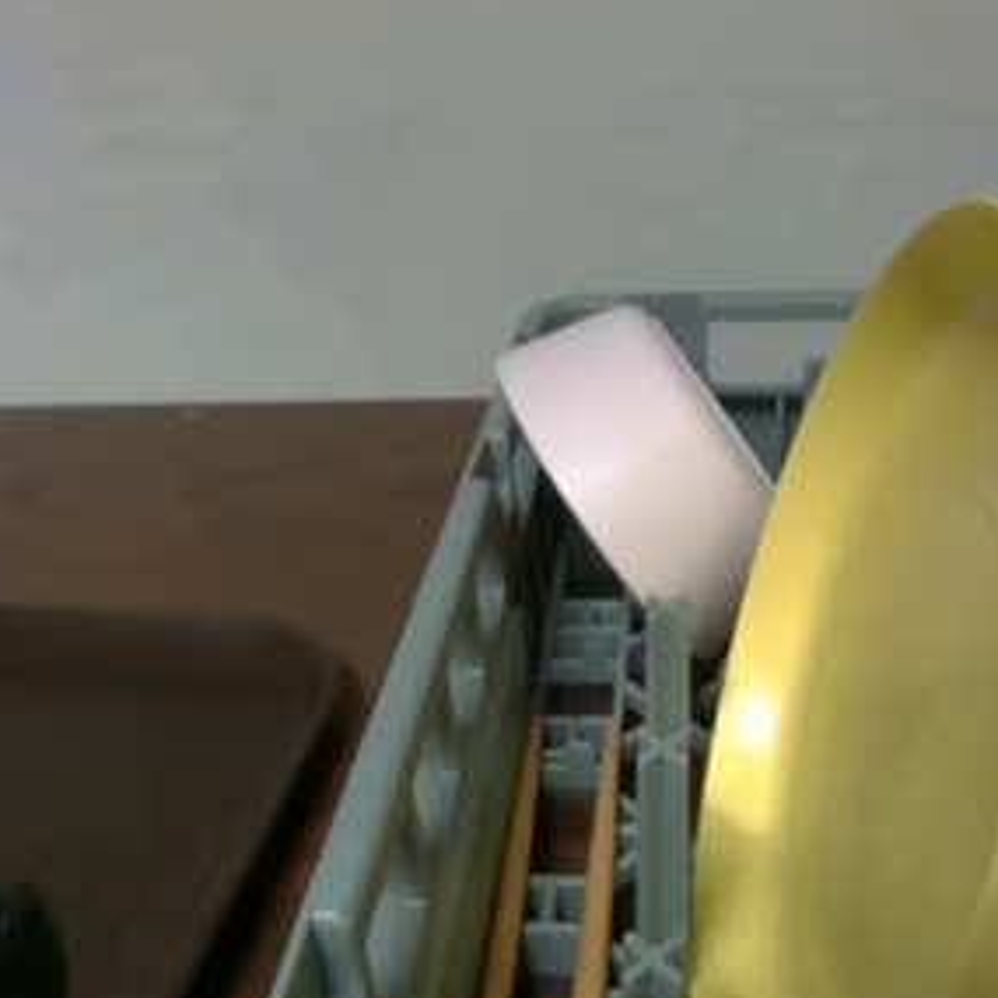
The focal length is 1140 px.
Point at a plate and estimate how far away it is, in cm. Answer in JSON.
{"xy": [943, 653], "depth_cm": 24.1}
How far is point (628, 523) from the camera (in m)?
0.31
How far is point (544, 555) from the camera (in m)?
0.40
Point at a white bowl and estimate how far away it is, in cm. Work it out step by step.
Position in the image: (656, 470)
Edge pixels: (560, 330), (739, 598)
Apparent size = sqrt((739 - 560)^2 + (598 - 330)^2) = 322 px
Real size: about 9.4 cm
Depth = focal length * real size / apparent size = 1140 * 9.4 / 322 = 33.3 cm
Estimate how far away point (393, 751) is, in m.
0.22
